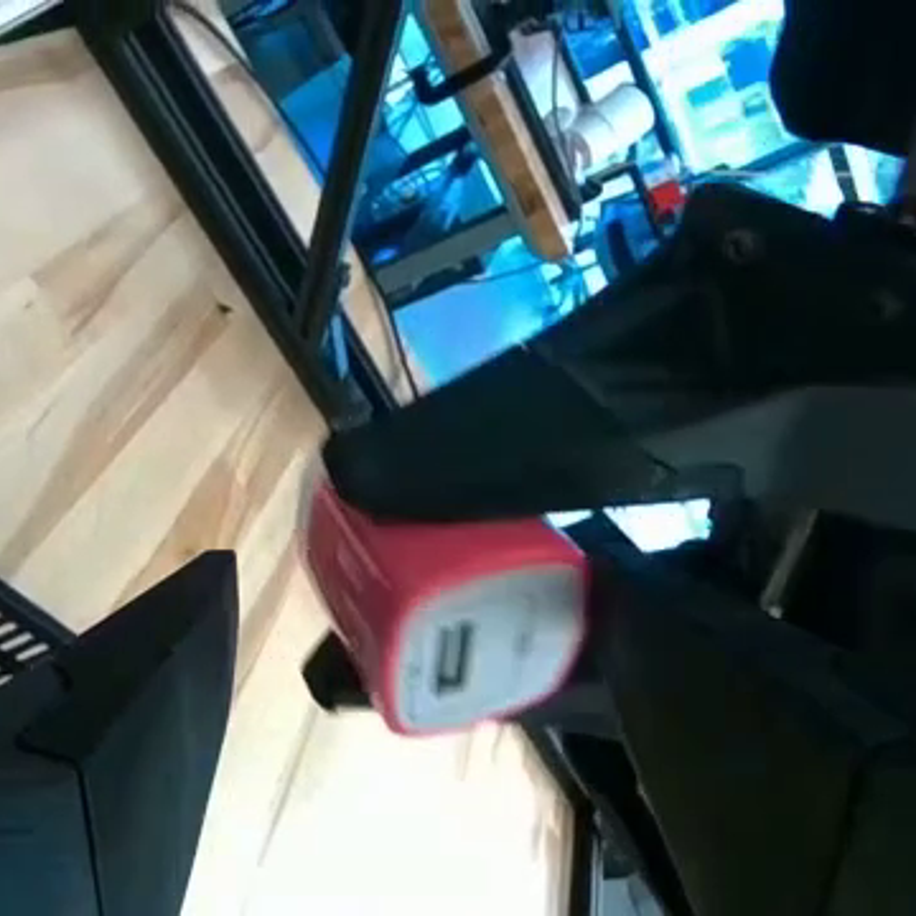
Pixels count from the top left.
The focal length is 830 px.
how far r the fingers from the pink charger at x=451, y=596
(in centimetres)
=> 1.2
